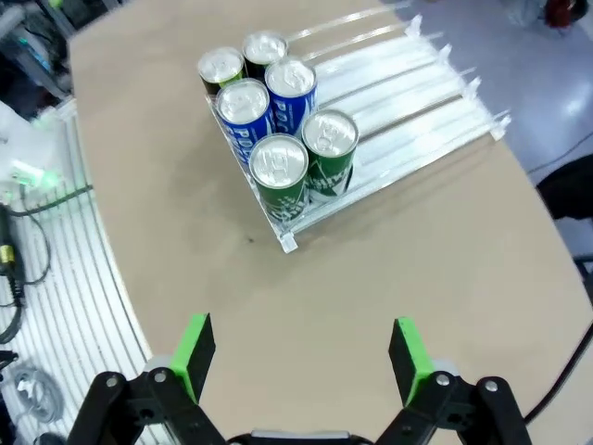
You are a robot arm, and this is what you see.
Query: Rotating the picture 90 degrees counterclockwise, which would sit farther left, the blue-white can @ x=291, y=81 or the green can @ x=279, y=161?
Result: the blue-white can
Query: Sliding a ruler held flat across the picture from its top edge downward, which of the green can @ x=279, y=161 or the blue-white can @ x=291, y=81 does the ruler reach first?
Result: the blue-white can
